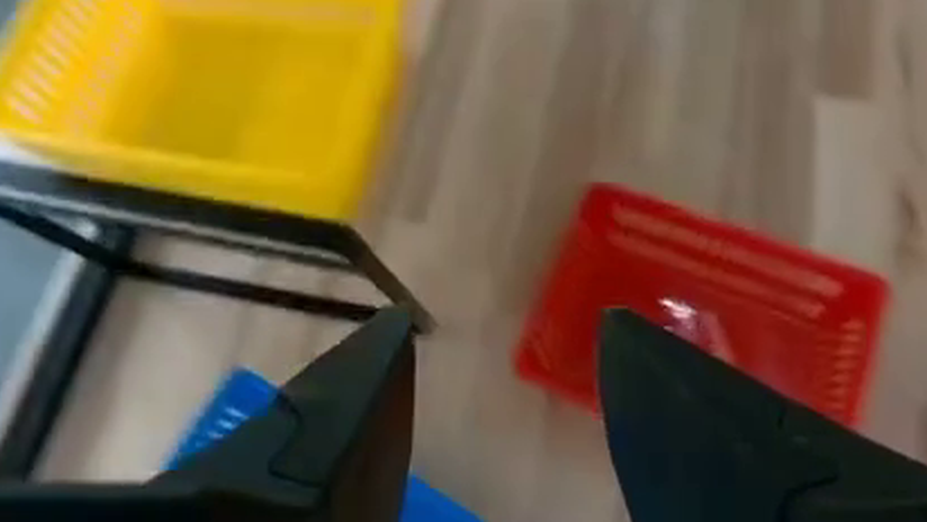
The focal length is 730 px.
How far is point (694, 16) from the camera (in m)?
0.497
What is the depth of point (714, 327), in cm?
40.4
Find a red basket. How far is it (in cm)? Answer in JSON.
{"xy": [775, 307], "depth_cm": 40.2}
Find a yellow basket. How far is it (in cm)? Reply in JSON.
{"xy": [190, 73], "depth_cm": 33.5}
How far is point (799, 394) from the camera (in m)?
0.384
